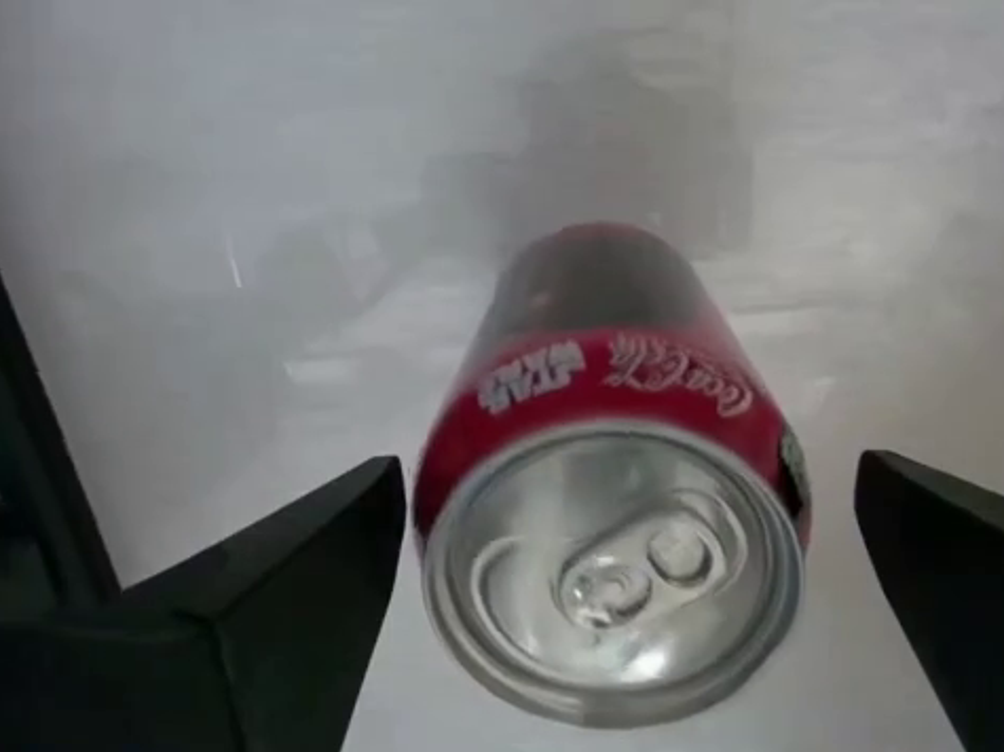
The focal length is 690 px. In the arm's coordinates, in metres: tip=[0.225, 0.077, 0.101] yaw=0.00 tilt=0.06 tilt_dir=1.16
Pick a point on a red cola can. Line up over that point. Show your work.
Red cola can: at (611, 510)
Spot straight below the gripper: (629, 498)
Error right in the image ≈ -0.004 m
Error up in the image ≈ 0.004 m
Image right, in the arm's axes = (cos(yaw), sin(yaw)) = (cos(0.00), sin(0.00)) = (1.000, 0.000)
Image up, in the arm's axes = (-sin(yaw), cos(yaw)) = (0.000, 1.000)
Move = error right × image right + error up × image up = -0.004 × (1.000, 0.000) + 0.004 × (0.000, 1.000) = (-0.004, 0.004) m
New position = tip + move = (0.225, 0.077) + (-0.004, 0.004) = (0.221, 0.081) m
Length of the move = √((-0.004)² + 0.004²) = 0.006 m
Lined up before the move (within 0.02 m)? 0.006 < 0.02, so yes
